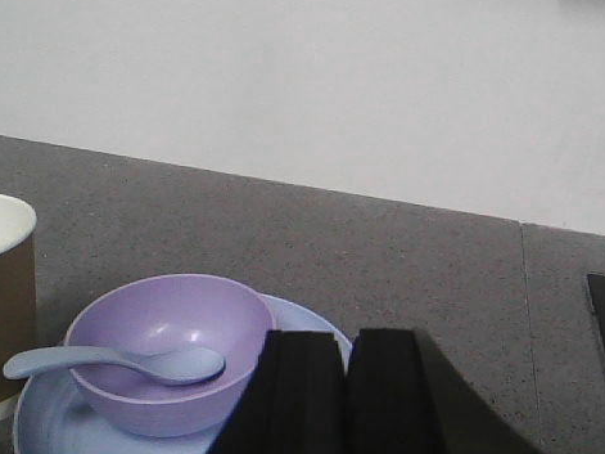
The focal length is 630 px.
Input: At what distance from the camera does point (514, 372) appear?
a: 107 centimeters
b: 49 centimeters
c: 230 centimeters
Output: b
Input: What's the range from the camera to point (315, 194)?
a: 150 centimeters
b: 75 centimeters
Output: b
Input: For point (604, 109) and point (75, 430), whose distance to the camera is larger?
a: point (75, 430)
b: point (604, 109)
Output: b
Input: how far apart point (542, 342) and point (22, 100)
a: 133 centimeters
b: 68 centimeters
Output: b
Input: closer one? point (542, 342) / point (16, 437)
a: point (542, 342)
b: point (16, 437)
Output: b
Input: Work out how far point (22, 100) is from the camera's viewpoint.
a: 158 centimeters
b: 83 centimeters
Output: b
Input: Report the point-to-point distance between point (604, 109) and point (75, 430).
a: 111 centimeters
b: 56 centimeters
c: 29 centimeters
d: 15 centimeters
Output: b
